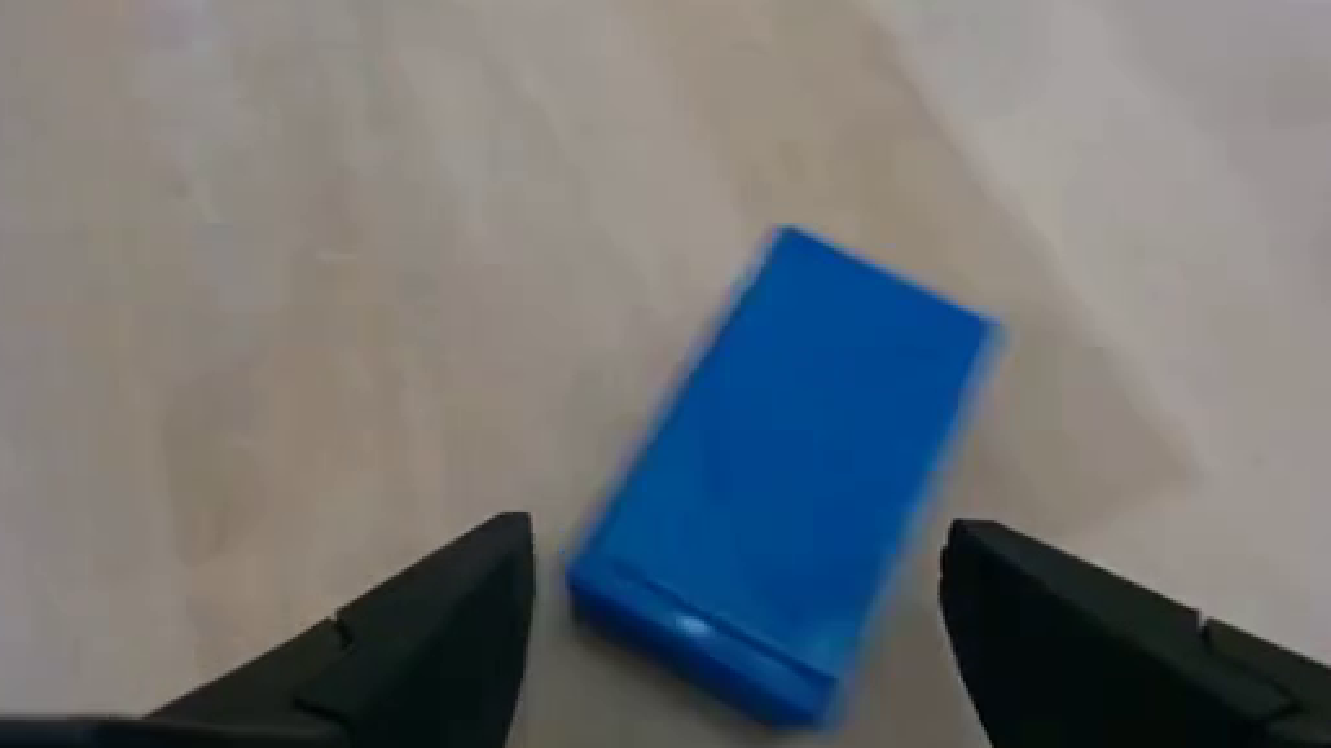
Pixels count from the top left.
[request] What width must the gripper clear to close on the blue block?
[a] 5.1 cm [b] 3.4 cm
[reply] b
[request] longest dimension the blue block
[a] 13.3 cm [b] 2.8 cm [c] 29.0 cm [d] 6.1 cm
[reply] d
